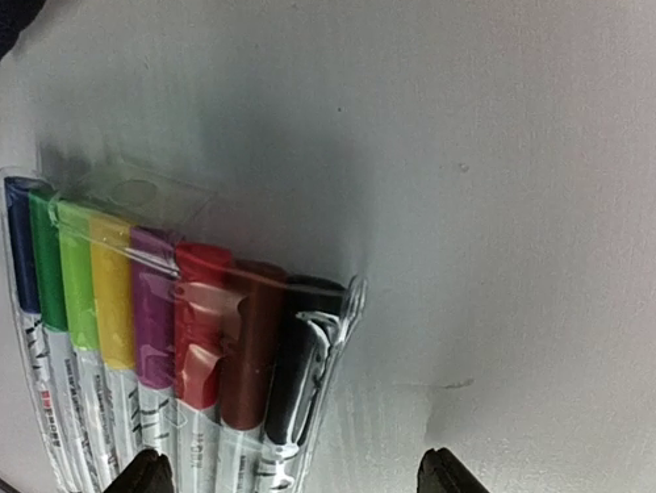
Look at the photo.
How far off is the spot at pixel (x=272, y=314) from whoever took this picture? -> 3.3in
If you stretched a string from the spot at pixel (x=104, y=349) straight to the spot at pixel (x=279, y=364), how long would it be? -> 2.0in
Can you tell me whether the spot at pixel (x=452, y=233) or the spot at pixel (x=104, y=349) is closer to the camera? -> the spot at pixel (x=452, y=233)
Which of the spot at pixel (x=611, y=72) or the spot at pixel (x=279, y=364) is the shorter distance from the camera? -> the spot at pixel (x=611, y=72)
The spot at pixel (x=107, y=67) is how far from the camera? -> 3.8in
